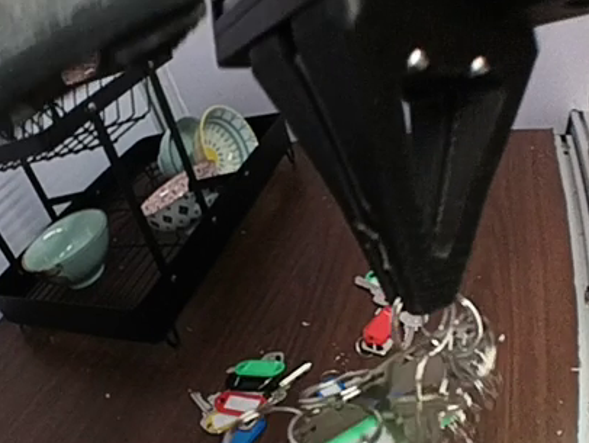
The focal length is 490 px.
**does the spot at (38, 170) sit closer to the lens than the spot at (424, 246) does**
nope

**Is the spot at (496, 429) nearer than 70 cm to the camera or not?**
yep

**Please compute the straight-line distance between the spot at (232, 340) and the spot at (119, 419). Report lengths in cm.**
13.2 cm

**how far is the spot at (242, 326) from the spot at (496, 429) in real life
Report lengths in cm.**
About 25.8 cm.

**Which is nearer in depth, the spot at (119, 419) or the spot at (272, 28)?**
The spot at (272, 28) is nearer the lens.

**Say the depth of the spot at (232, 340). Report lengths in cm.**
The camera is 45.6 cm from the spot at (232, 340).

**Tell me the distance between the spot at (272, 28) and the spot at (38, 170). Report lengths in cm.**
Around 64.9 cm.

